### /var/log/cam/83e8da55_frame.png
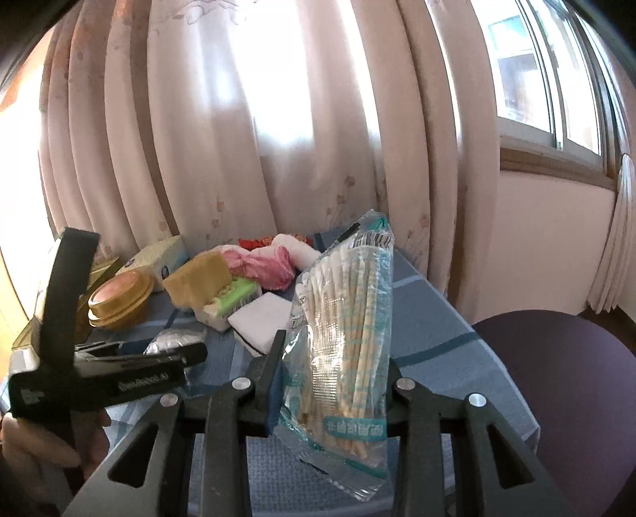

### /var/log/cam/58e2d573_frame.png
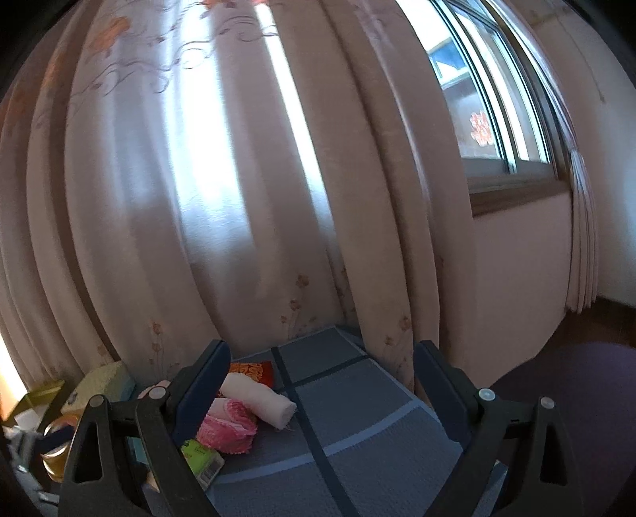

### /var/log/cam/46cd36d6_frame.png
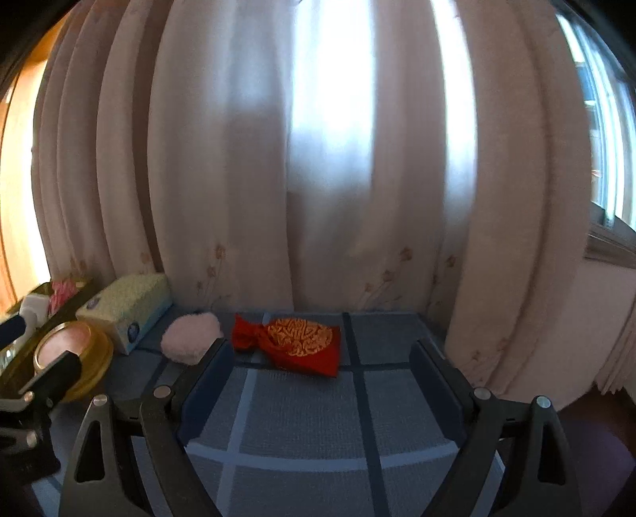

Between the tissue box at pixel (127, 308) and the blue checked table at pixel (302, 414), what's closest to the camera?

The blue checked table is the nearer one.

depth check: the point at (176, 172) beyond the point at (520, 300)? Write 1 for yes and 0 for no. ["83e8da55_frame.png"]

0

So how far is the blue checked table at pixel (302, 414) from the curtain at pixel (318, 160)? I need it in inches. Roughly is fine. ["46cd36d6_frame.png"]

The distance is about 10 in.

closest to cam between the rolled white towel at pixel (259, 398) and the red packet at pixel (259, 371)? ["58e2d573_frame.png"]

The rolled white towel is the nearer one.

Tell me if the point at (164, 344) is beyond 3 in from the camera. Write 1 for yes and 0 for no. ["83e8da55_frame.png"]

1

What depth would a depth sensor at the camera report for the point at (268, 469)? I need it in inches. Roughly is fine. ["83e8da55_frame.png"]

Looks like 5 in.

